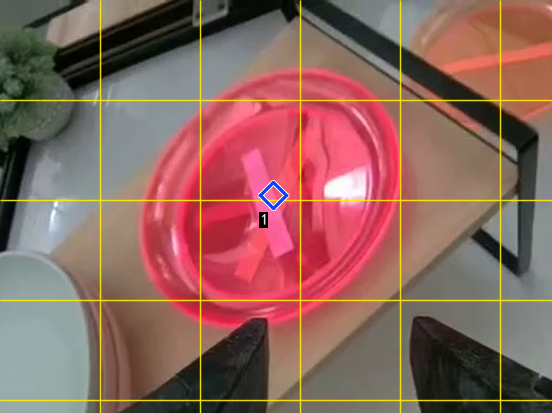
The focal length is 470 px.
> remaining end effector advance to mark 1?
around 6.7 in
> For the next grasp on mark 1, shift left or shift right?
left
